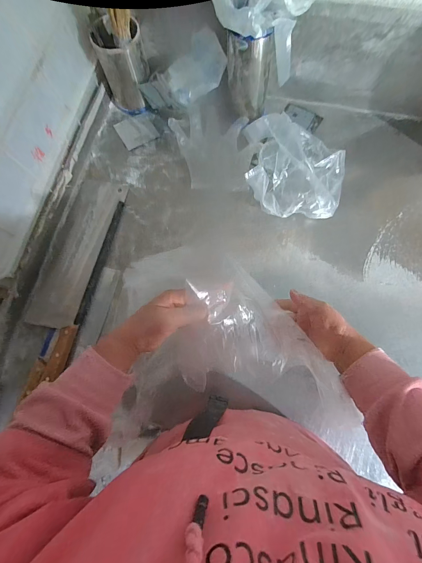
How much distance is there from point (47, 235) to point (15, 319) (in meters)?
0.186

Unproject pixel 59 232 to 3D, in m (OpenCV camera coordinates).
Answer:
(-0.341, -0.110, 0.629)

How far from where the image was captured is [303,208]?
0.579 metres

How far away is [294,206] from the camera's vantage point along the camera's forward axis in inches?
22.96

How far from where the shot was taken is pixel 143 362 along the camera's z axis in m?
0.499

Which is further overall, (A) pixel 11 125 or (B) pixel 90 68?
(B) pixel 90 68

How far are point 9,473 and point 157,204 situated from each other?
1.719 ft

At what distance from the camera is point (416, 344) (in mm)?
533

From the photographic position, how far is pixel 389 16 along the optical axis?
515 mm

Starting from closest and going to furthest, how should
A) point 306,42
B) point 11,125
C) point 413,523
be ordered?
point 413,523 → point 11,125 → point 306,42

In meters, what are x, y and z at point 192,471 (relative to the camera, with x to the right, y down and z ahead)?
(-0.014, 0.148, 0.217)

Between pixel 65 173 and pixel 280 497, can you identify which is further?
pixel 65 173

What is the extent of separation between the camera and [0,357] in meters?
0.547

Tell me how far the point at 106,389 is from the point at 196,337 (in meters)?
0.129

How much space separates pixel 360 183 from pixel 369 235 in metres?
0.126

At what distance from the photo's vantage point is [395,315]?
0.552 metres

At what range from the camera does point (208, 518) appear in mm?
185

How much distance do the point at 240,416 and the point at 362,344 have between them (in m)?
0.202

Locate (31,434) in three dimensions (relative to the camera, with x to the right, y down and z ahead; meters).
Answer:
(-0.189, 0.161, 0.294)

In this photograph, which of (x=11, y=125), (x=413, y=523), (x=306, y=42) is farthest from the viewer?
(x=306, y=42)

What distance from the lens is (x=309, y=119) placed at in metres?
0.686

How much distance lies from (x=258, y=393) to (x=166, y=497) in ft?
1.109

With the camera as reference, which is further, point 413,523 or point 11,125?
point 11,125
